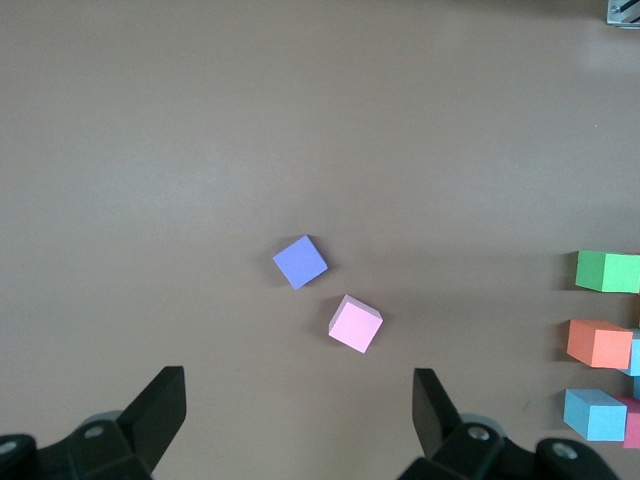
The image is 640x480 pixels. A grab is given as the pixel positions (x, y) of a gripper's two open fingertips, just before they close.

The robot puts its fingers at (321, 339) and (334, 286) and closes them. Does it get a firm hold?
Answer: No

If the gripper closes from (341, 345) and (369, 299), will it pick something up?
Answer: Yes

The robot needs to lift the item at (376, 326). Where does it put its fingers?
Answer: [[345, 347], [362, 295]]

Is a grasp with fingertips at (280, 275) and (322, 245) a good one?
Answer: Yes

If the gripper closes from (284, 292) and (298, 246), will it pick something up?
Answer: No

